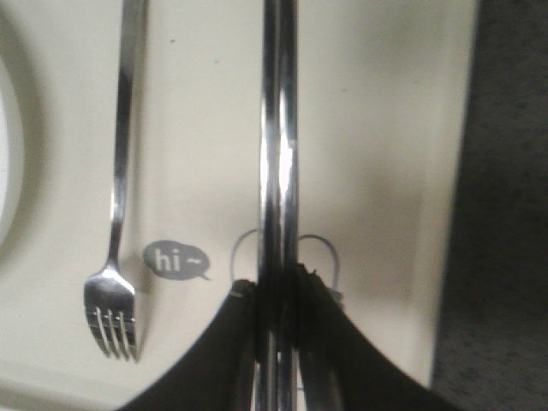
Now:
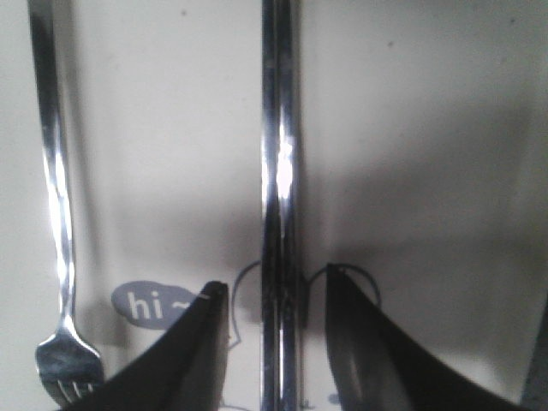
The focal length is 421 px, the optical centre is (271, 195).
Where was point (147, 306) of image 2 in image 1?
[169, 261]
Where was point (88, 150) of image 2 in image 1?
[142, 143]
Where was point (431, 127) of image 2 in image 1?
[374, 142]
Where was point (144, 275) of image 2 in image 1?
[169, 236]
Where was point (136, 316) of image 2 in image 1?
[159, 268]
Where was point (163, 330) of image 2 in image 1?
[178, 280]
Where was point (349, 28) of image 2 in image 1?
[324, 76]
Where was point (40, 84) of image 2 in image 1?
[117, 96]
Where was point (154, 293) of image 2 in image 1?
[175, 250]
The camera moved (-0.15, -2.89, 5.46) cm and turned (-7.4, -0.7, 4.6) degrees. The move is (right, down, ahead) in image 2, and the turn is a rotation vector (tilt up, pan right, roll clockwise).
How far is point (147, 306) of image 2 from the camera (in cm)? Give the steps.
Same point in image 1: (169, 261)
Lens distortion: small
Corrected for the turn = (169, 261) rotated by (7.4, 0.7, -4.6) degrees = (179, 214)
Disparity in y = 214 - 306 = -92 px
Pixels from centre = 214 - 195 = 19 px
Depth = (focal length * move down - pixels from centre * move ahead) / disparity = (421 * (-2.89) - 19 * 5.46) / (-92) = (-1216.69 - 103.74) / (-92) = -1320.43 / (-92) = 14.4 cm
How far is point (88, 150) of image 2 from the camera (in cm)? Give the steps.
Same point in image 1: (142, 143)
Lens distortion: small
Corrected for the turn = (142, 143) rotated by (7.4, 0.7, -4.6) degrees = (139, 98)
Disparity in y = 98 - 150 = -52 px
Pixels from centre = 98 - 195 = -97 px
Depth = (focal length * move down - pixels from centre * move ahead) / disparity = (421 * (-2.89) - (-97) * 5.46) / (-52) = (-1216.69 - (-529.62)) / (-52) = -687.07 / (-52) = 13.2 cm
